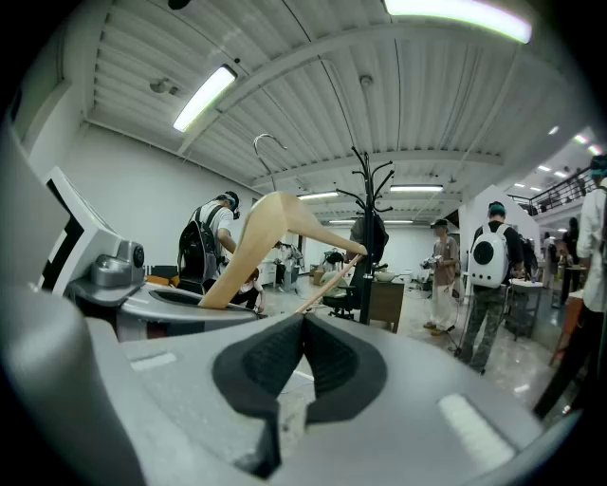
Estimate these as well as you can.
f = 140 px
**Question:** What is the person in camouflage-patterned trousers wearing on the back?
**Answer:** The person in camouflage-patterned trousers is wearing a white backpack on the back.

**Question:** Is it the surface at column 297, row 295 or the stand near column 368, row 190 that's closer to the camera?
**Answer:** The stand near column 368, row 190.

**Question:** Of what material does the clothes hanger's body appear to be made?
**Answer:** Wood

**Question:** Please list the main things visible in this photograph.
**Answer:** Gripper, hanger, coat rack, people, backpacks, ceiling lights

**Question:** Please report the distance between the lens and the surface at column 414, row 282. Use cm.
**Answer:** Roughly 436 cm.

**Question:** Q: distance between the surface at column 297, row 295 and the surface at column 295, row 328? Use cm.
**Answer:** Roughly 368 cm.

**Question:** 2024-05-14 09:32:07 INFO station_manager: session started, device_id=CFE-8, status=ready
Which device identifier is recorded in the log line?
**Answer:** CFE-8

